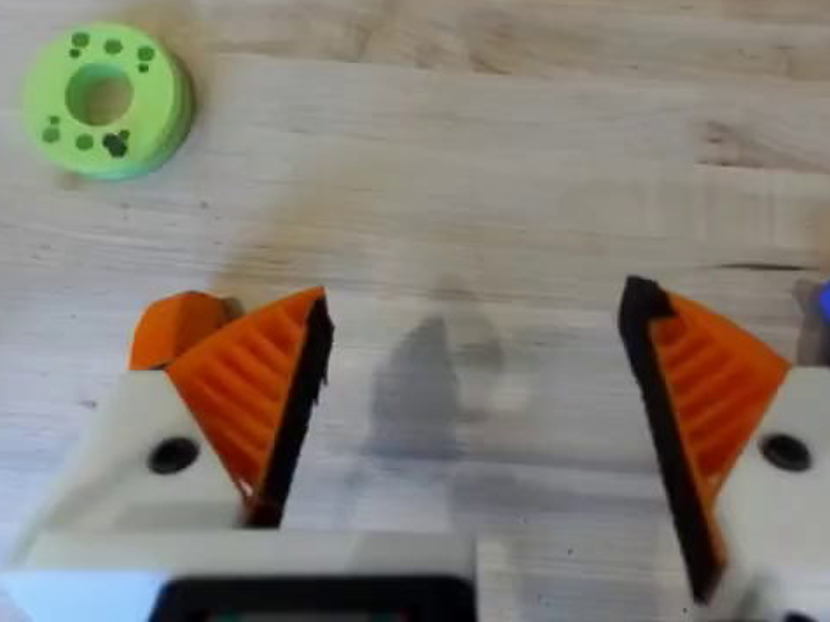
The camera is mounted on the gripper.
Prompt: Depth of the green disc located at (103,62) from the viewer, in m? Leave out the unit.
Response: 0.359

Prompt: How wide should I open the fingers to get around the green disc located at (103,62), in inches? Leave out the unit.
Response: 3.6

